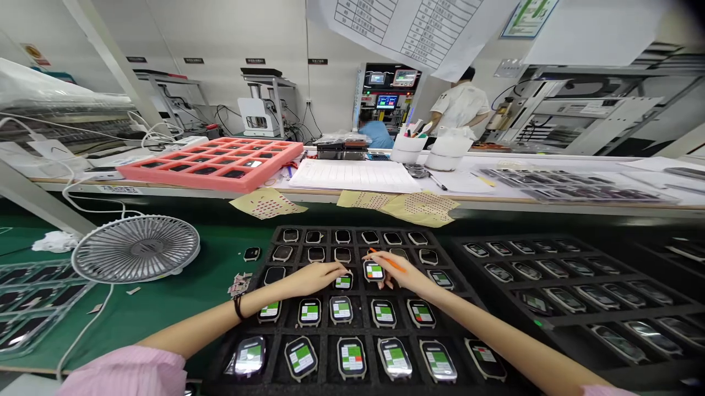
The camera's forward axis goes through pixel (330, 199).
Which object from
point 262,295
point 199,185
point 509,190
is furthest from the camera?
point 509,190

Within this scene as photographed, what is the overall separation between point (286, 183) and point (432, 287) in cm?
37.4

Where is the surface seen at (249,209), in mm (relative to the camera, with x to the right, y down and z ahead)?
(-207, 33, 449)

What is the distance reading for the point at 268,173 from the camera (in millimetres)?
422

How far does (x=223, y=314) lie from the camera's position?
245 millimetres

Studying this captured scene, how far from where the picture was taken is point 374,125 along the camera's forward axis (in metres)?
2.075

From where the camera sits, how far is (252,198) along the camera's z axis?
0.419 metres

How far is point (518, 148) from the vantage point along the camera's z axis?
102.4 cm

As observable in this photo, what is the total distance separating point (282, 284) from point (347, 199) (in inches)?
9.62

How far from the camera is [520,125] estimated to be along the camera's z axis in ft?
3.639

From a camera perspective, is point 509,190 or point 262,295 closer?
point 262,295

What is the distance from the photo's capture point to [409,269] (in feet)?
0.990

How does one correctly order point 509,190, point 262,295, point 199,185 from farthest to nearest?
point 509,190
point 199,185
point 262,295

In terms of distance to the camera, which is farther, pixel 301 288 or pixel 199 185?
pixel 199 185

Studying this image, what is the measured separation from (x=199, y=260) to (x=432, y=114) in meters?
2.514

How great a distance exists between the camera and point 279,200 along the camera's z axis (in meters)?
0.417

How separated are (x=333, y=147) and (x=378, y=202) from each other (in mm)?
292

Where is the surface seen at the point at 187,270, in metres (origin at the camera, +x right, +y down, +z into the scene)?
(-0.354, 0.236, 0.436)

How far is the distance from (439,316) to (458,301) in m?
0.079

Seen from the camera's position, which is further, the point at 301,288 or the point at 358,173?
the point at 358,173

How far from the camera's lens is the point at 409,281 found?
28.5 cm

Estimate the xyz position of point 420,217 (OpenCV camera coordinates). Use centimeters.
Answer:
(22.4, 6.1, 43.7)

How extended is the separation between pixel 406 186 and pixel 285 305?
0.396 meters
